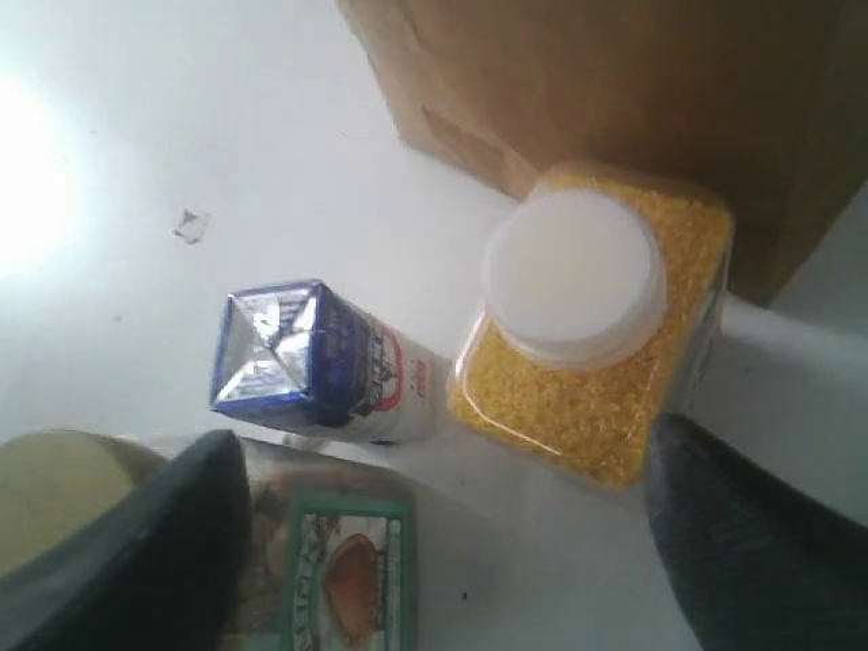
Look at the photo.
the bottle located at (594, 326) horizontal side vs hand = right
